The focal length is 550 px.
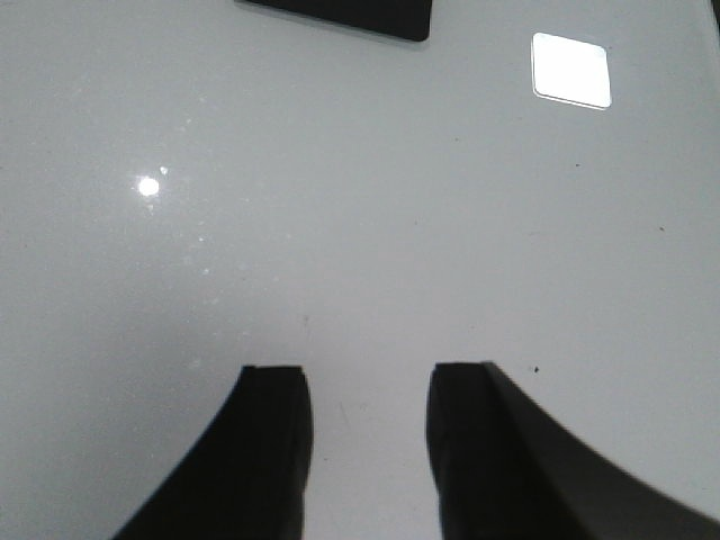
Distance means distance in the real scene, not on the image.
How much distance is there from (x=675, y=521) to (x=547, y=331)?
1.038 ft

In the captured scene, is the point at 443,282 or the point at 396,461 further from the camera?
the point at 443,282

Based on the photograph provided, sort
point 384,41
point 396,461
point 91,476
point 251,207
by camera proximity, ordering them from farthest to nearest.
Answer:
point 384,41 > point 251,207 > point 396,461 > point 91,476

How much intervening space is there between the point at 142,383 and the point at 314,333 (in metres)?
0.101

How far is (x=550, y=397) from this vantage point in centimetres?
35.0

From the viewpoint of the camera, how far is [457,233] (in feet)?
1.278

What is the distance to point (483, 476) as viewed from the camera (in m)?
0.082

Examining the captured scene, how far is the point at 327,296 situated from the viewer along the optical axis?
1.156 ft

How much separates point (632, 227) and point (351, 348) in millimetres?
237

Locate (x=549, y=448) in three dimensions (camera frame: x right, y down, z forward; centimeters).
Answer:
(2.8, 2.8, 8.2)

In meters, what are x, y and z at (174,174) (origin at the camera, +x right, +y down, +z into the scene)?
(-0.121, -0.055, 0.370)

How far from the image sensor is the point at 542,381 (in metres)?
0.353

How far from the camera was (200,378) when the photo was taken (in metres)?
0.318

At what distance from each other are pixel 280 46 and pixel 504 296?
0.838 feet

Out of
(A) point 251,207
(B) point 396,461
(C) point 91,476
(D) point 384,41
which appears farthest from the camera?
(D) point 384,41

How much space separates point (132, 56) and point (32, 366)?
0.228m

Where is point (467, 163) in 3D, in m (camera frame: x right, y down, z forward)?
(0.083, -0.070, 0.417)

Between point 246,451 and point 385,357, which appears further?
point 385,357

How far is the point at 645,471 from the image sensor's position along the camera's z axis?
0.340m

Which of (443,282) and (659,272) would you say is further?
(659,272)

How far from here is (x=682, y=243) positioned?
420mm

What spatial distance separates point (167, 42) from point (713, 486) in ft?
1.563

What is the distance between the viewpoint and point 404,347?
0.347 metres
